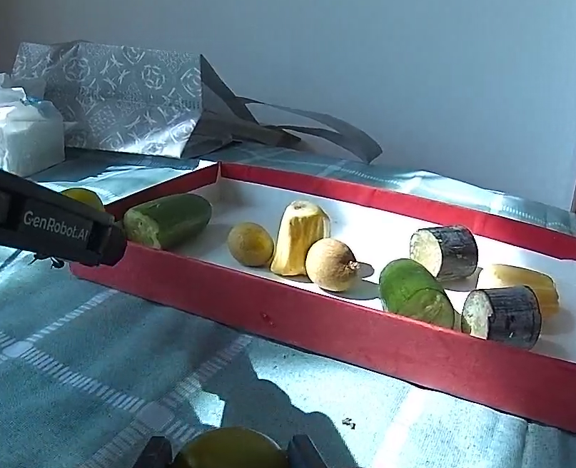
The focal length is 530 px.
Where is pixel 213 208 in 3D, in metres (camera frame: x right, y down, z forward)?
(-0.059, -0.021, 0.422)

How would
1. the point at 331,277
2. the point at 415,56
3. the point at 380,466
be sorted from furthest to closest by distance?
the point at 415,56 → the point at 331,277 → the point at 380,466

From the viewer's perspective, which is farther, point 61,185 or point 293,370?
point 61,185

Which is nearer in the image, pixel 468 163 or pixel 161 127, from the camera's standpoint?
pixel 161 127

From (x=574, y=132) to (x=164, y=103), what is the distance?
20.98 inches

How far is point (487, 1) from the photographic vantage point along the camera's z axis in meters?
0.655

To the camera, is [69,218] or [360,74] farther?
[360,74]

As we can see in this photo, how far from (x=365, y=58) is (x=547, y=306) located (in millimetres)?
559

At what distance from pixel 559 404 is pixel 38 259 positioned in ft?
1.046

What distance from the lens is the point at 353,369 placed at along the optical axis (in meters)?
0.243

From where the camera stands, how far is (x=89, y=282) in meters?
0.305

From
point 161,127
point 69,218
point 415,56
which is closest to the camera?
point 69,218

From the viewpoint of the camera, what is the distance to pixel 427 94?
2.405ft

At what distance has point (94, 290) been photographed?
0.298 metres

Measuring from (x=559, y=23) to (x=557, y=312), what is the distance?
19.82 inches

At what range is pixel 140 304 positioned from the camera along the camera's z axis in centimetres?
28.6

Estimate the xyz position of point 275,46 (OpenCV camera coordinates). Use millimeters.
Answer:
(-15, -297, 810)

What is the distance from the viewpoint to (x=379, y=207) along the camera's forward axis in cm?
41.4

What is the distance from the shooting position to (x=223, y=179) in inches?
18.04

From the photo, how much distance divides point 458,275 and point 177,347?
187mm

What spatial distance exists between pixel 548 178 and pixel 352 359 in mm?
574

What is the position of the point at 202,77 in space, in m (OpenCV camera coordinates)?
(-0.086, -0.167, 0.543)

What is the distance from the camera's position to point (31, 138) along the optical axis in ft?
1.702
